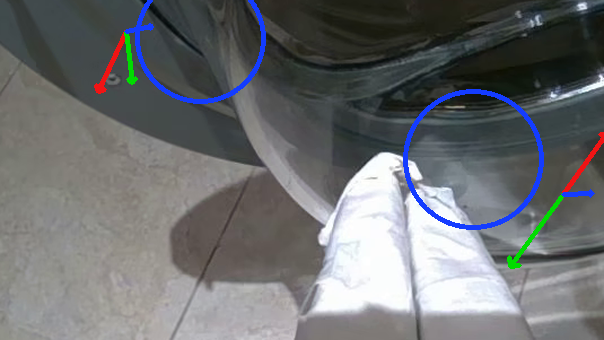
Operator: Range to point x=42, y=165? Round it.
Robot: 89 cm
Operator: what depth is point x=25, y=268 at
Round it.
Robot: 83 cm
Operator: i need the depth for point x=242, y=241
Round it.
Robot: 84 cm
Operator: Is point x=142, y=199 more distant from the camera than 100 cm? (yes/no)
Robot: no
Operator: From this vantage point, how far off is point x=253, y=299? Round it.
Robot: 80 cm
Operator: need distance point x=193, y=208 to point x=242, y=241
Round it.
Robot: 7 cm
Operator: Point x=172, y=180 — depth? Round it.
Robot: 88 cm
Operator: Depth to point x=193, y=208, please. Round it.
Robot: 86 cm
